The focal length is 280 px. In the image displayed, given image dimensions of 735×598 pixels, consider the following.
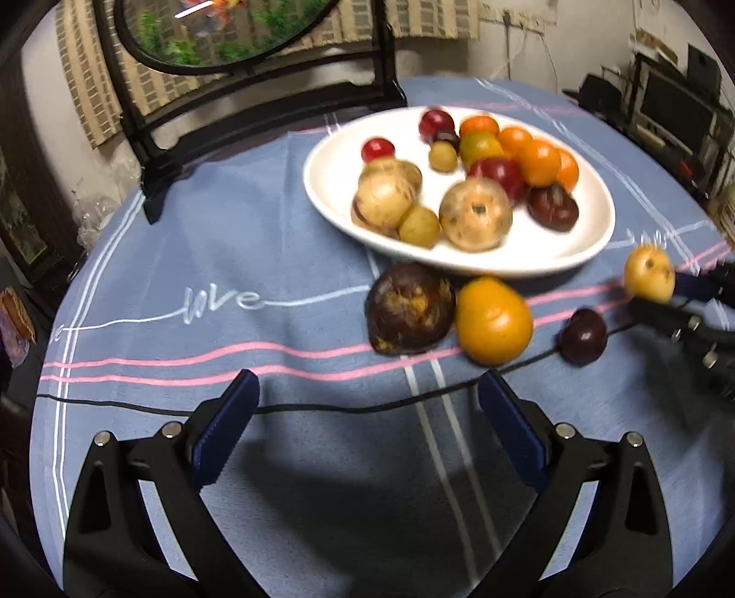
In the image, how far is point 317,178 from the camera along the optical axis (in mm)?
201

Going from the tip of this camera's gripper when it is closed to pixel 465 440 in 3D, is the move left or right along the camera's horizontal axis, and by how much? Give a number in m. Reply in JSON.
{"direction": "right", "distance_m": 0.045}

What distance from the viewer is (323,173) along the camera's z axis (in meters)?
0.21

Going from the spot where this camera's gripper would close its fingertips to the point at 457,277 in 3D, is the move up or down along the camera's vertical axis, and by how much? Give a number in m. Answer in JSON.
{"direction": "up", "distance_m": 0.043}

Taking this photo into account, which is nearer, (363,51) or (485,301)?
(485,301)

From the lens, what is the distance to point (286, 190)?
233mm

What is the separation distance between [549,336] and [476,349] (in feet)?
0.18

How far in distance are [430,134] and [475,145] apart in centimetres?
6.7

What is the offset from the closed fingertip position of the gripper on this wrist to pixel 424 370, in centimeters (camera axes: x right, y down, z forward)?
(2.8, 0.4, 0.3)

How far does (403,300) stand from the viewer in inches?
4.95

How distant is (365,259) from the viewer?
181 millimetres

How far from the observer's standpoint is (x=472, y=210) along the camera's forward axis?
0.15 meters

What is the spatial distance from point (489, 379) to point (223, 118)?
39.0cm

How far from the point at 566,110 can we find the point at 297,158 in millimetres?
456

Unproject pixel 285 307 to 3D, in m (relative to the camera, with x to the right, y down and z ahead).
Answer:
(-0.049, 0.010, 0.165)

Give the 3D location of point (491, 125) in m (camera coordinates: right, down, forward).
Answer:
(0.124, -0.166, 0.227)

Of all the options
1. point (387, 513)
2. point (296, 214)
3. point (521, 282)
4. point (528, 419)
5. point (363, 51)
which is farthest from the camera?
point (363, 51)

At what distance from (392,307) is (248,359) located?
8.0 centimetres

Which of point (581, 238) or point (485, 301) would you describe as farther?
point (581, 238)

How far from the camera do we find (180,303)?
0.17m

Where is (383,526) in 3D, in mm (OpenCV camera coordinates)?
(7, 100, 90)

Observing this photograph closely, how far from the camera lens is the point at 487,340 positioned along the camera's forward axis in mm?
114

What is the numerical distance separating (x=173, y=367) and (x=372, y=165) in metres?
0.19

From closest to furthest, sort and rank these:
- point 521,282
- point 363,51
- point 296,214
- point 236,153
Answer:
1. point 521,282
2. point 296,214
3. point 363,51
4. point 236,153

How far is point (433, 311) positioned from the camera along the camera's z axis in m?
0.13

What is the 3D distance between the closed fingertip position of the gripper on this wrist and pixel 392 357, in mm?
16
